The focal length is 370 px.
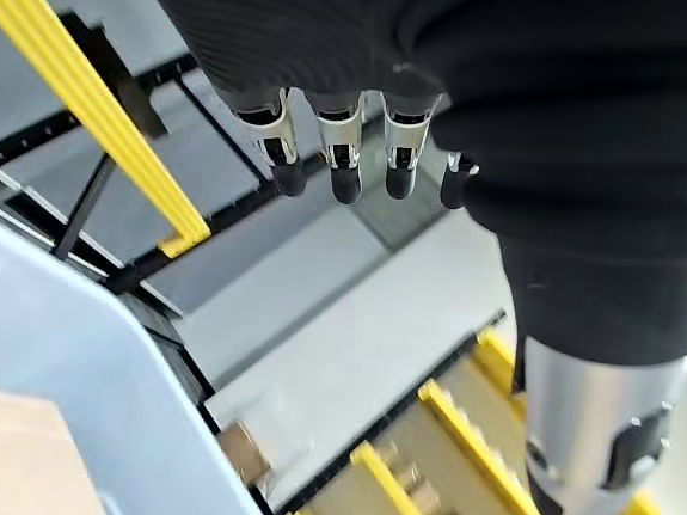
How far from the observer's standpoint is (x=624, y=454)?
0.063 meters

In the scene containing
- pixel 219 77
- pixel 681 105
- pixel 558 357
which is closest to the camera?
pixel 681 105

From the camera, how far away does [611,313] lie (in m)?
0.056

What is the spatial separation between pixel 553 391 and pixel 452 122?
2.04 inches

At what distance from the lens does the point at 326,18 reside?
6.7 cm

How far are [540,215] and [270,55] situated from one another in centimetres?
6.0

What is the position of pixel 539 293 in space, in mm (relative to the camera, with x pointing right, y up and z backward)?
(33, -6, -62)

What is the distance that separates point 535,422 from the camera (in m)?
0.072

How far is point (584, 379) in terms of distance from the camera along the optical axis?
0.203 feet

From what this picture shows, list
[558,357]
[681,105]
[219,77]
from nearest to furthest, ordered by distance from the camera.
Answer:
[681,105]
[558,357]
[219,77]

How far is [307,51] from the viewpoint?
0.076 metres

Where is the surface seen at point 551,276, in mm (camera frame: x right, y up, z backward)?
(34, -3, -59)

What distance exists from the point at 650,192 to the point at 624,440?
4.5 centimetres

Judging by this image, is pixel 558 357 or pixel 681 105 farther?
pixel 558 357

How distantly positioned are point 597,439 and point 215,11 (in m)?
0.105

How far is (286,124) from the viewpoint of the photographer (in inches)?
5.69

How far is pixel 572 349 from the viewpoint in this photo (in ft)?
0.202

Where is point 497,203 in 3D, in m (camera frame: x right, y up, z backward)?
(0.025, 0.009, -0.061)

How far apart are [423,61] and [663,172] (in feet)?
0.125

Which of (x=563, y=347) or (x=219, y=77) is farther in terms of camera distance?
(x=219, y=77)

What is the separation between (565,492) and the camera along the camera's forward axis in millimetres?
71
